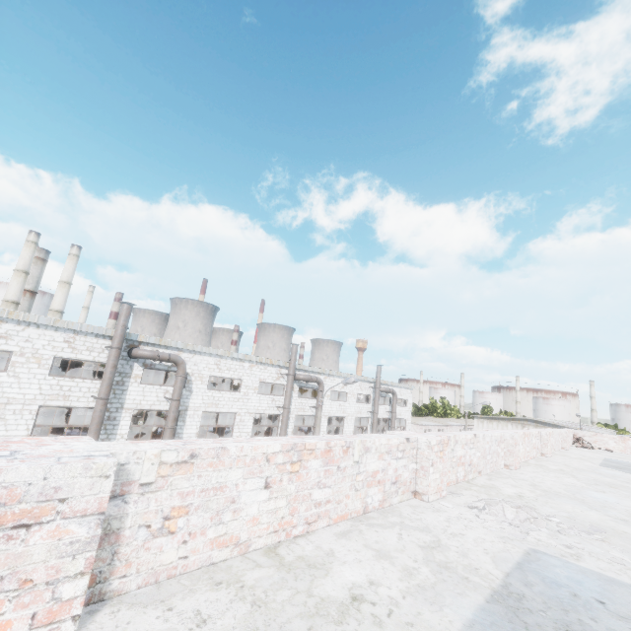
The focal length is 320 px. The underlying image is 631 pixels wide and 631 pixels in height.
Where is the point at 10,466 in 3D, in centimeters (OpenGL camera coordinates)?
(-138, -69, -143)

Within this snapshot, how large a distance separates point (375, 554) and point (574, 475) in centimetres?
781

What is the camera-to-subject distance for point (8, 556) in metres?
1.39

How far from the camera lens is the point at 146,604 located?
180 cm

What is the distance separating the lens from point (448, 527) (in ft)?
11.3

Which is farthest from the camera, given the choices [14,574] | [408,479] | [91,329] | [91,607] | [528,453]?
[91,329]

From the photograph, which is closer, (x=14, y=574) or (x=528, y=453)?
(x=14, y=574)

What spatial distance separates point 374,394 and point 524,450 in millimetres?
29300

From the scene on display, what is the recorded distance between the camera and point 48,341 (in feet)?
54.6

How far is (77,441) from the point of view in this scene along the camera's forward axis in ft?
6.61

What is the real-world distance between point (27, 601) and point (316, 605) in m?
1.51

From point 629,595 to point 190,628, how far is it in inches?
132

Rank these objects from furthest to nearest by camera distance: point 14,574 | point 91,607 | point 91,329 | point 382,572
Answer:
point 91,329, point 382,572, point 91,607, point 14,574

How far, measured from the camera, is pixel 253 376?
1011 inches

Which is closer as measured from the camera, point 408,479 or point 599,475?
point 408,479

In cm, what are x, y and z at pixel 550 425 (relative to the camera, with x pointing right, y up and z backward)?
(3480, -1627, -4669)

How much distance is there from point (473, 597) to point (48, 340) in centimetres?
2094

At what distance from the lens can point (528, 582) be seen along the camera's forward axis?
2547 mm

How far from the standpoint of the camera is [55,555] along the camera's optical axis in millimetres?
1504

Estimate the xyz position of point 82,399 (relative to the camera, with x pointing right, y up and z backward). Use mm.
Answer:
(-12922, -4672, -17484)

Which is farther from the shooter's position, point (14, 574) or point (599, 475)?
point (599, 475)

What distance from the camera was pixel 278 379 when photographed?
90.1ft

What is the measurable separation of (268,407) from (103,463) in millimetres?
25963
